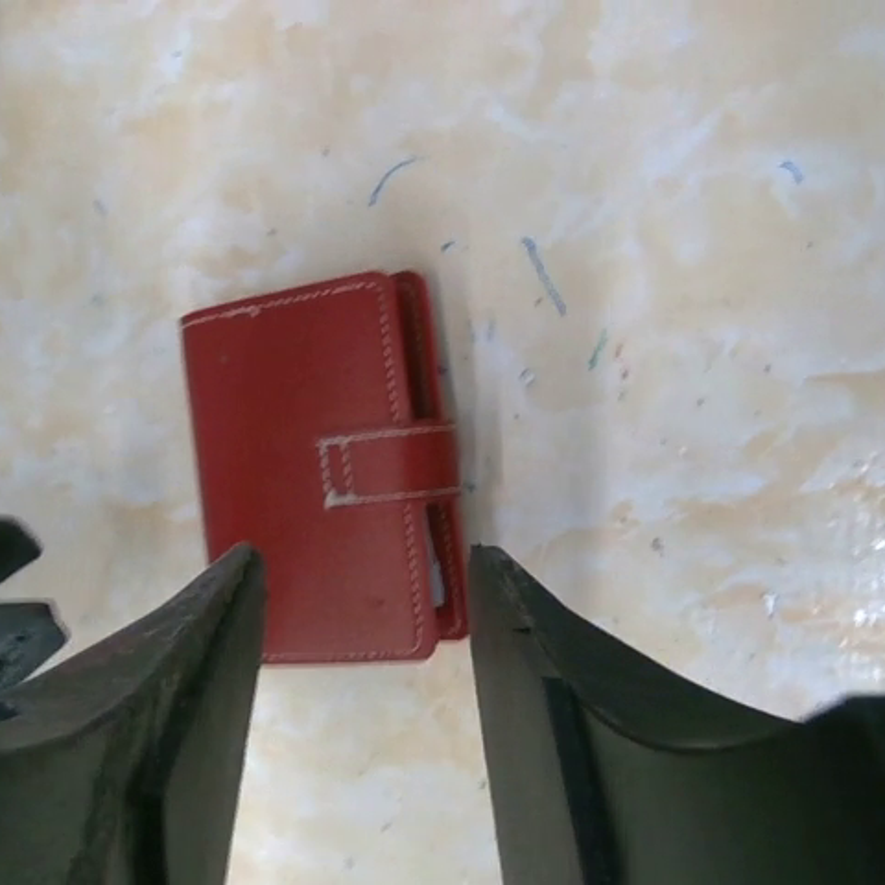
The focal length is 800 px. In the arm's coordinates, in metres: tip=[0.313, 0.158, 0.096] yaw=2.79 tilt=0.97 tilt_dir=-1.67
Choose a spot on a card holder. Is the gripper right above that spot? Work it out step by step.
Card holder: at (327, 471)
Where the gripper would land: (473, 536)
Gap right in the image ≈ -0.034 m
Gap up in the image ≈ 0.018 m
Image right, in the arm's axes = (cos(yaw), sin(yaw)) = (cos(2.79), sin(2.79)) = (-0.939, 0.344)
Image up, in the arm's axes = (-sin(yaw), cos(yaw)) = (-0.344, -0.939)
Move = gap right * image right + gap up * image up = -0.034 * (-0.939, 0.344) + 0.018 * (-0.344, -0.939) = (0.026, -0.029) m
Target = tip + move = (0.313, 0.158) + (0.026, -0.029) = (0.339, 0.129) m
Distance to move = sqrt(0.026^2 + (-0.029)^2) = 0.039 m
Lined up (within 0.02 m)? 0.039 >= 0.02, so no
